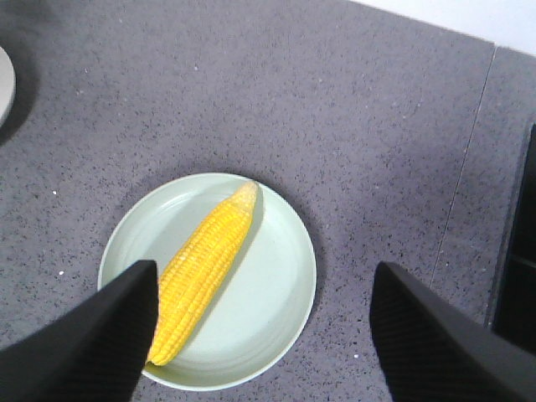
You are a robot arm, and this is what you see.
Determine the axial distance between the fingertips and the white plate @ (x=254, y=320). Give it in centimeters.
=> Roughly 19.6 cm.
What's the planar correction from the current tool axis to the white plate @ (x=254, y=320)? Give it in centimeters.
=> Left: 0.9 cm and down: 16.7 cm.
